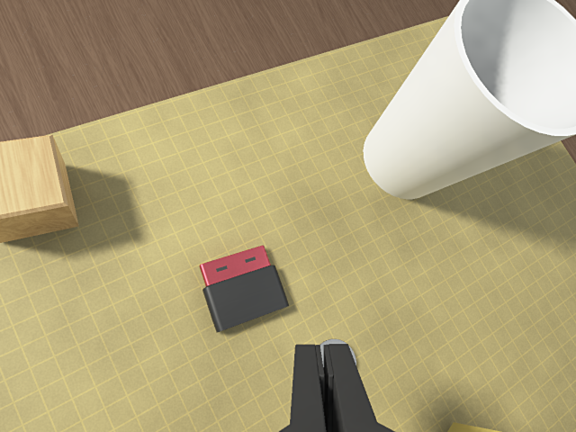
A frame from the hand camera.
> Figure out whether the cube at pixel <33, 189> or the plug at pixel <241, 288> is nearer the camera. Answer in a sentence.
That would be the cube.
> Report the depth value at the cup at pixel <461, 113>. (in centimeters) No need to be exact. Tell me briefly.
Depth: 18 cm.
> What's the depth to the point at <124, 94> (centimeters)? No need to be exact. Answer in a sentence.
It's about 117 cm away.
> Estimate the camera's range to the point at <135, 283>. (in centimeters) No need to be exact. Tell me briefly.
20 cm, roughly.
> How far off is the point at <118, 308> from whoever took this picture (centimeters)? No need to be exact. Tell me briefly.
20 cm or so.
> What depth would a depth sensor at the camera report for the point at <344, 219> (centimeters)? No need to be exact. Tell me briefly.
25 cm or so.
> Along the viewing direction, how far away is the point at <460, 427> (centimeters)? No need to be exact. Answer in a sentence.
The depth is 22 cm.
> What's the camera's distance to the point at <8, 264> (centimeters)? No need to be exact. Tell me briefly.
About 19 cm.
